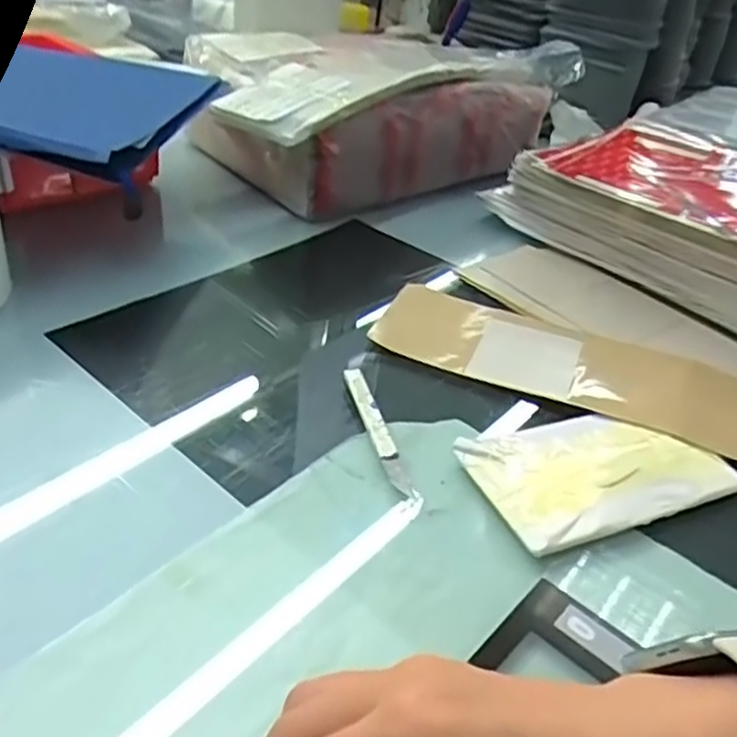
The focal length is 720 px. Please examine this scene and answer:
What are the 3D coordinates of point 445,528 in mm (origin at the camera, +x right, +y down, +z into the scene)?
(39, 80, 360)

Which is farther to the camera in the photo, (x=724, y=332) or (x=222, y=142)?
(x=222, y=142)

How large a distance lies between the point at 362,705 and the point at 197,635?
0.118 m

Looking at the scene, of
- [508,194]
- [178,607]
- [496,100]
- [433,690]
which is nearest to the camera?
[433,690]

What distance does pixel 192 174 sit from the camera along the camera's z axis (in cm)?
74.3

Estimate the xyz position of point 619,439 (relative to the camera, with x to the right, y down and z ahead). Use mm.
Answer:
(146, 41, 414)

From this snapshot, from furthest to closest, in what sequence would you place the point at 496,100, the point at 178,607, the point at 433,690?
the point at 496,100
the point at 178,607
the point at 433,690

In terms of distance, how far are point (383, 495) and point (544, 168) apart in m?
0.342

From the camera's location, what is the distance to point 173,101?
0.644 m

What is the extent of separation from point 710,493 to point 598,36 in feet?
2.415

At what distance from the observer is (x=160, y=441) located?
4.824 feet

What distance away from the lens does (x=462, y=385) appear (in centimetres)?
45.6

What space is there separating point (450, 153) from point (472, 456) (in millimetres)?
412

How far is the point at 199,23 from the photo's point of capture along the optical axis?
997 mm

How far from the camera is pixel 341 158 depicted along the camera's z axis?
0.609m

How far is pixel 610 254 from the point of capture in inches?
23.16

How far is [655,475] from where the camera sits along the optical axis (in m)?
0.393

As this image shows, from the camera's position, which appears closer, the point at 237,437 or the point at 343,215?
the point at 343,215

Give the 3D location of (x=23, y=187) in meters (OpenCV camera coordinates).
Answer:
(-0.273, -0.143, 0.565)

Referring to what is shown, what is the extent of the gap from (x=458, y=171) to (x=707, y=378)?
0.351 m

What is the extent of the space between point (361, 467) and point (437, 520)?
50 millimetres

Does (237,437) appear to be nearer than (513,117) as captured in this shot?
No

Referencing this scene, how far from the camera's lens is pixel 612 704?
0.215m
